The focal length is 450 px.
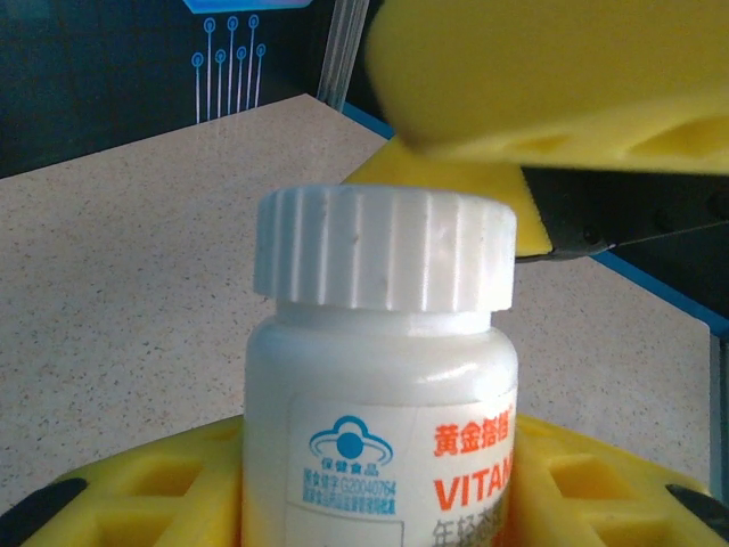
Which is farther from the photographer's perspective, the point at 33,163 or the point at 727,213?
the point at 33,163

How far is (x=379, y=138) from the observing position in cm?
71.9

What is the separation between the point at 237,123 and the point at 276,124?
0.06m

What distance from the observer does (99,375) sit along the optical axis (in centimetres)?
32.4

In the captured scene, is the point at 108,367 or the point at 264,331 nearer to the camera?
the point at 264,331

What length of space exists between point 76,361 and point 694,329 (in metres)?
0.68

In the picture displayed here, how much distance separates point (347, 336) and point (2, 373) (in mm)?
361

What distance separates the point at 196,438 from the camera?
0.08 metres

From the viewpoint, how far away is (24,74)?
1.334 feet

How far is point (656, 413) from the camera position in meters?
0.44

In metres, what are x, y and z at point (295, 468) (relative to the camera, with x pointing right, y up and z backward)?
(-0.009, -0.024, -0.055)

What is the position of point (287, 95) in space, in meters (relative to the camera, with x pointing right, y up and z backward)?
(-0.127, 0.294, -0.731)

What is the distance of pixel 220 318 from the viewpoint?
0.39m

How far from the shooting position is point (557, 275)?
1.879 feet

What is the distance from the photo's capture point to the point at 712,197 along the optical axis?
0.333ft

